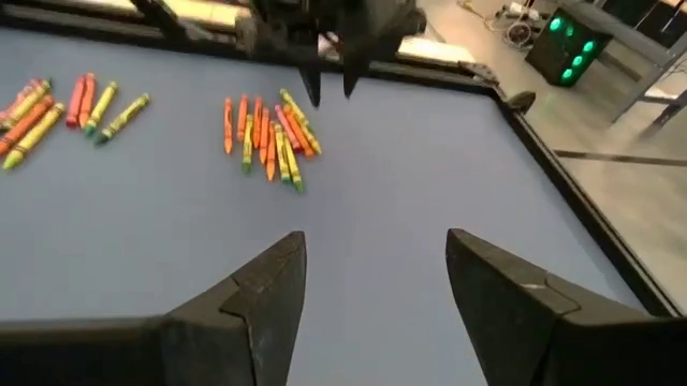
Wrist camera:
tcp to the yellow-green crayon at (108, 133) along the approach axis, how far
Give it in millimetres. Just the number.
243
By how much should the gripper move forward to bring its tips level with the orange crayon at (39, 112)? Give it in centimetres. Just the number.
24.8
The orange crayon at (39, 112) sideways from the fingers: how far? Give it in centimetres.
30.8 left
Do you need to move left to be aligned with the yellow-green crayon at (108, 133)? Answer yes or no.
Yes.
